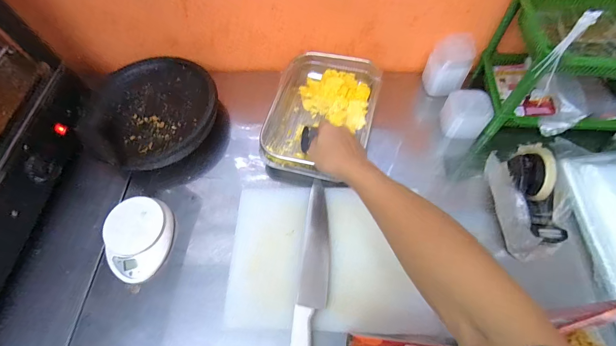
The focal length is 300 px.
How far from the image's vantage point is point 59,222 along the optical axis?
600mm

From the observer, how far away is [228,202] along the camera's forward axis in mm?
624

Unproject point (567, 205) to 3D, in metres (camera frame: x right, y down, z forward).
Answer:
(0.447, 0.056, 0.521)

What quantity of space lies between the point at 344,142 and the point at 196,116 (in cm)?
37.2

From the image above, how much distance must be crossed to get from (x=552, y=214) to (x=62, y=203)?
0.910 metres

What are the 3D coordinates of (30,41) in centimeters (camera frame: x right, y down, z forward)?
(-50.7, -24.0, 55.2)

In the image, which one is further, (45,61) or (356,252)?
(45,61)

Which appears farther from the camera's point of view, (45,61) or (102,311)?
(45,61)

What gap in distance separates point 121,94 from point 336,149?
547mm

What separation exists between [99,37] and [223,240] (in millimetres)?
620

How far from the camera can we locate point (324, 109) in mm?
687

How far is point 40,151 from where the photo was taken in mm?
575

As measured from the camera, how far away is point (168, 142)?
24.53 inches

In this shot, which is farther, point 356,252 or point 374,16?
point 374,16

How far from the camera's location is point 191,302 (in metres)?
0.532

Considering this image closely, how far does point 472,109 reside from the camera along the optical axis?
23.68 inches

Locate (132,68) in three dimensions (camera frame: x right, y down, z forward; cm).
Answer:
(-41.4, -24.7, 71.3)

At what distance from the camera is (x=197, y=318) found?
526 mm

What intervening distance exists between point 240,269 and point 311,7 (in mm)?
531

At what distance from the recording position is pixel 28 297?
0.542 metres

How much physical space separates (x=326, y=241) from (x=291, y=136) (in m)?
0.249
